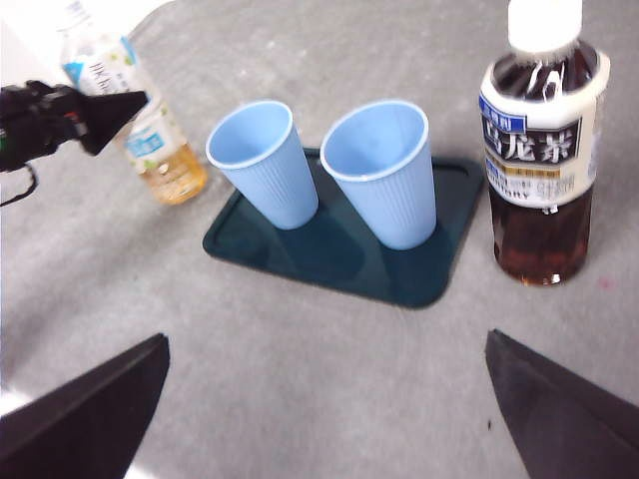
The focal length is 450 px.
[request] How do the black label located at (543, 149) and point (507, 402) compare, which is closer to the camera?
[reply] Point (507, 402)
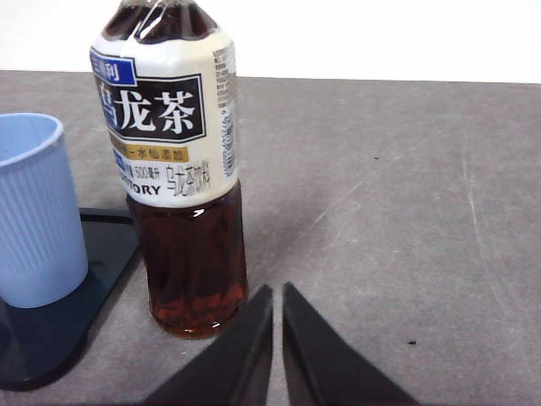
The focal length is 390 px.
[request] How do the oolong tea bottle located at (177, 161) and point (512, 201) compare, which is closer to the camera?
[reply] The oolong tea bottle located at (177, 161)
